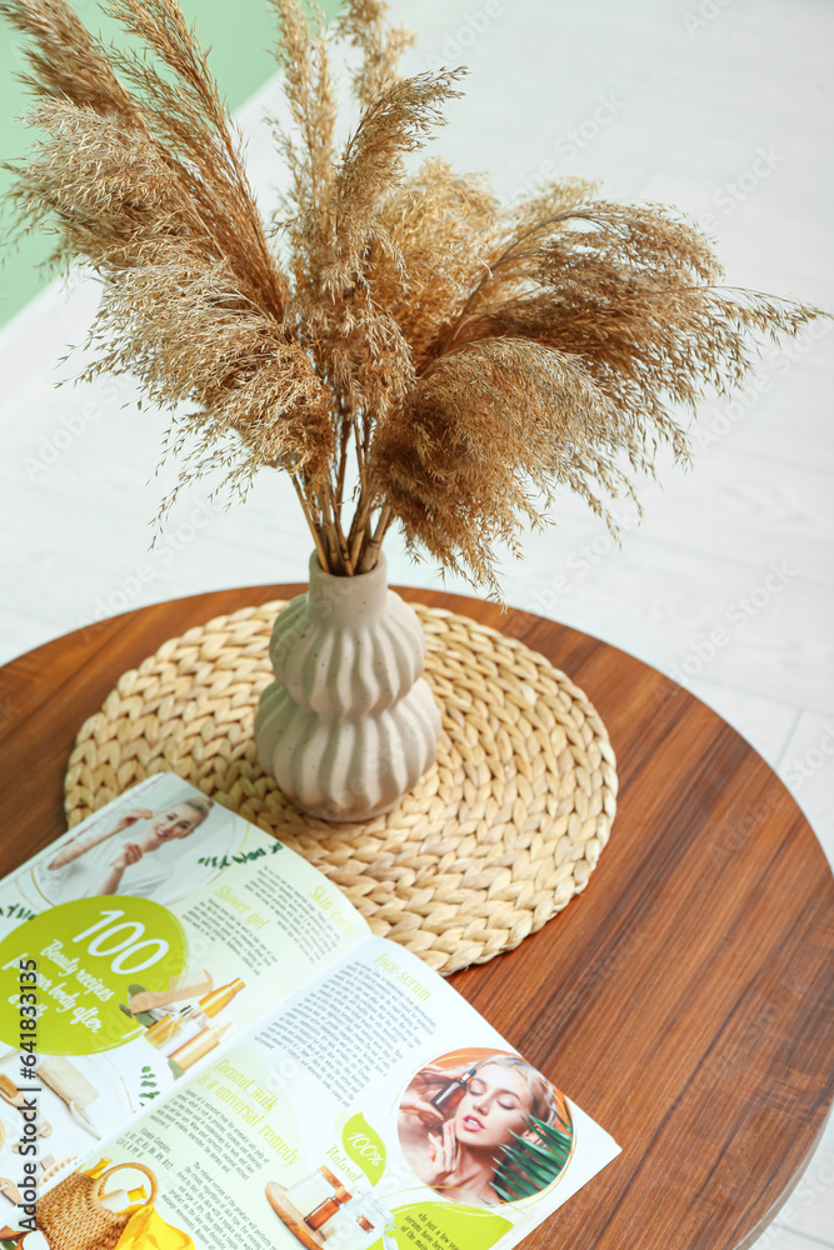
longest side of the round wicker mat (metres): 0.35
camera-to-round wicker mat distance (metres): 1.30
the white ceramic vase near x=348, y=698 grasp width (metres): 0.11
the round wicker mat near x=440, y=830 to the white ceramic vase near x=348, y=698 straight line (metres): 0.12
